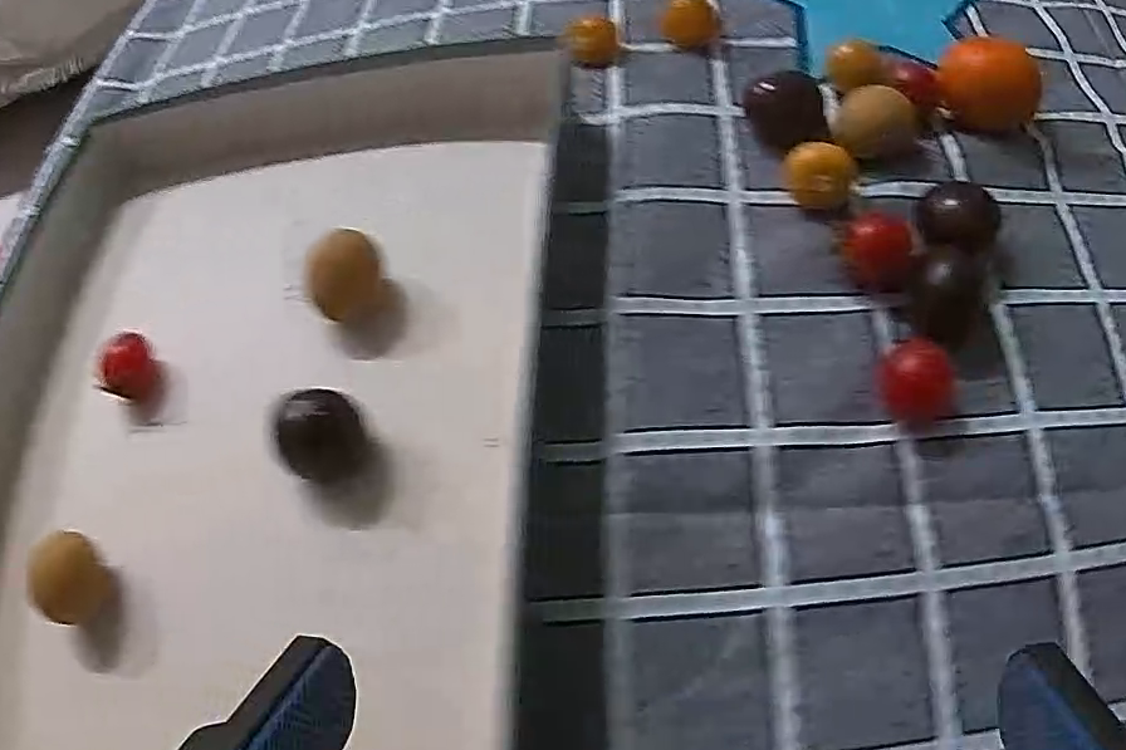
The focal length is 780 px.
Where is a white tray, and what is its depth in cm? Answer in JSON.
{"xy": [177, 222], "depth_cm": 24.7}
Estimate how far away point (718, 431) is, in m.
0.20
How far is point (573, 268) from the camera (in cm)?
23.2
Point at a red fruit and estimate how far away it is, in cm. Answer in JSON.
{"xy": [918, 382], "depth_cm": 19.5}
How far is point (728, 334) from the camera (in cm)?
22.0
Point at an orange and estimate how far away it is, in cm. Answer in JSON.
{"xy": [988, 76], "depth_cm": 23.6}
